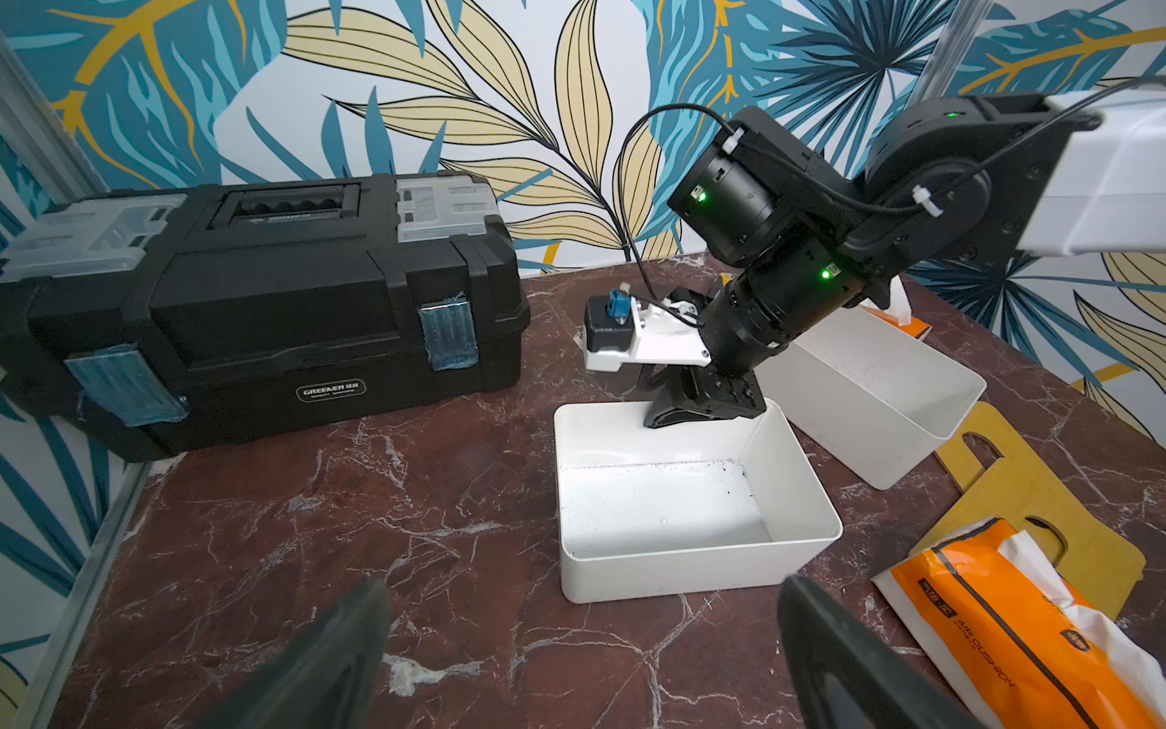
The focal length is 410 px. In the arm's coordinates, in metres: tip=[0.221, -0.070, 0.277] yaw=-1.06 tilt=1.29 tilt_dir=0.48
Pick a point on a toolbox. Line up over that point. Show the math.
Toolbox: at (208, 314)
Going straight down, the gripper lands: below the picture
Offset right in the picture ≈ -0.284 m
Offset up in the picture ≈ 0.227 m
Picture right, in the arm's axes = (cos(yaw), sin(yaw)) = (cos(-1.06), sin(-1.06)) = (0.489, -0.872)
Picture up, in the arm's axes = (-sin(yaw), cos(yaw)) = (0.872, 0.489)
Move = offset right × picture right + offset up × picture up = -0.284 × (0.489, -0.872) + 0.227 × (0.872, 0.489) = (0.059, 0.359) m
Goal = tip + move = (0.221, -0.070) + (0.059, 0.359) = (0.280, 0.289) m
Length of the move = √(0.059² + 0.359²) = 0.364 m
Lined up before moving (within 0.02 m)? 0.364 ≥ 0.02, so no
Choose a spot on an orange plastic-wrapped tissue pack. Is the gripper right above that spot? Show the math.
Orange plastic-wrapped tissue pack: at (1038, 661)
Going straight down, the gripper lands: below the picture
Offset right in the picture ≈ 0.327 m
Offset up in the picture ≈ 0.035 m
Picture right, in the arm's axes = (cos(yaw), sin(yaw)) = (cos(-1.06), sin(-1.06)) = (0.489, -0.872)
Picture up, in the arm's axes = (-sin(yaw), cos(yaw)) = (0.872, 0.489)
Move = offset right × picture right + offset up × picture up = 0.327 × (0.489, -0.872) + 0.035 × (0.872, 0.489) = (0.190, -0.268) m
Goal = tip + move = (0.221, -0.070) + (0.190, -0.268) = (0.411, -0.338) m
Length of the move = √(0.190² + (-0.268)²) = 0.329 m
Lined up (within 0.02 m)? 0.329 ≥ 0.02, so no
